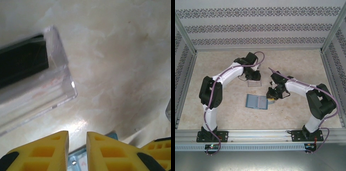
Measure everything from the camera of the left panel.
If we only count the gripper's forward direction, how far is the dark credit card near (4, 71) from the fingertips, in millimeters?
Roughly 40 mm.
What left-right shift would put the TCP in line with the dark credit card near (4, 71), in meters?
0.061 m to the left to line up with the dark credit card near (4, 71).
